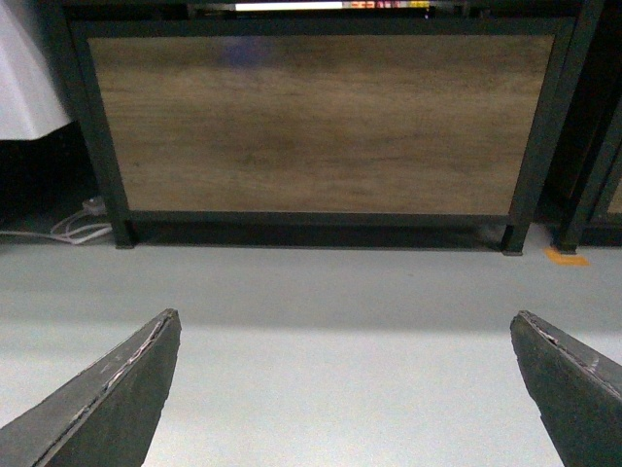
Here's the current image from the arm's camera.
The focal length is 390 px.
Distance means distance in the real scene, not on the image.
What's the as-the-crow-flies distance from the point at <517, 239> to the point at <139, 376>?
About 1098 mm, straight-line.
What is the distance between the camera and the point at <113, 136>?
Around 904 mm.
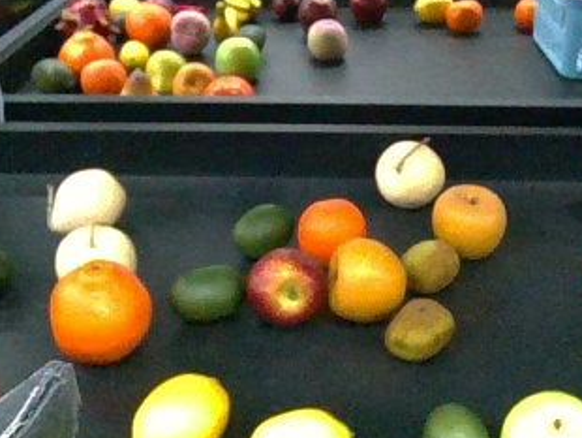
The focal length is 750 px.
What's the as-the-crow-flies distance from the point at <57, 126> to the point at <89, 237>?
About 311 mm, straight-line.
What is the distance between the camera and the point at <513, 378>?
Around 694 mm.
